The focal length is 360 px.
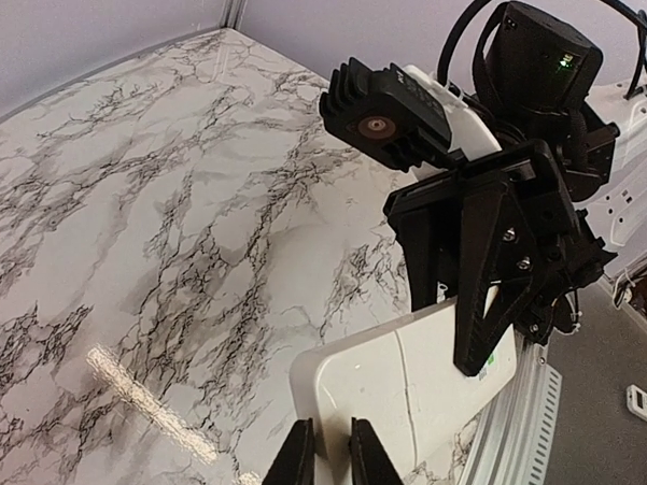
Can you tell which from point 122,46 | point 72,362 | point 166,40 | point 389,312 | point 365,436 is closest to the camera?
point 365,436

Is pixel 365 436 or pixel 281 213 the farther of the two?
pixel 281 213

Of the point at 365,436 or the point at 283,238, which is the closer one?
the point at 365,436

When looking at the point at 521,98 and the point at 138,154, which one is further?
the point at 138,154

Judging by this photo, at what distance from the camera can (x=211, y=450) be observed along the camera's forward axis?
24.9 cm

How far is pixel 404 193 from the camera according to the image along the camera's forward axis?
0.200 meters

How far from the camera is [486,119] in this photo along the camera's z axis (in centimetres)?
20.6

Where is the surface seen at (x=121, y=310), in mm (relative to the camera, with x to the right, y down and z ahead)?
(-182, 60, 288)

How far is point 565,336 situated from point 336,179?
42.2 cm

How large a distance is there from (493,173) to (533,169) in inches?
0.83

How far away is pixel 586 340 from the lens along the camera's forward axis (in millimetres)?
473

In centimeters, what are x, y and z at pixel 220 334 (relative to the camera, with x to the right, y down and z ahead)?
(-9.3, 8.2, 30.9)

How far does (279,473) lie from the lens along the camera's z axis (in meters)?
0.065

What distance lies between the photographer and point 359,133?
14.2 cm

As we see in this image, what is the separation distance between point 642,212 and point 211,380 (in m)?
0.503

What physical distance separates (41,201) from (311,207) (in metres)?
0.318

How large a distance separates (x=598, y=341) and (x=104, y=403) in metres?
0.695

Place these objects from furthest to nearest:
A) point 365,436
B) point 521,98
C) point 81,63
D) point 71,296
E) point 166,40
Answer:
point 166,40
point 81,63
point 71,296
point 521,98
point 365,436

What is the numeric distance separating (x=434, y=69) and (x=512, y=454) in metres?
0.607

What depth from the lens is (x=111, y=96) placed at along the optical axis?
1.428 ft

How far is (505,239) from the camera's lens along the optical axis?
151 millimetres

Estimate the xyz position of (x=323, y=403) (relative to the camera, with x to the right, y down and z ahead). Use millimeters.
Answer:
(0, 44, 94)

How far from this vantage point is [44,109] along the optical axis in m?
0.382
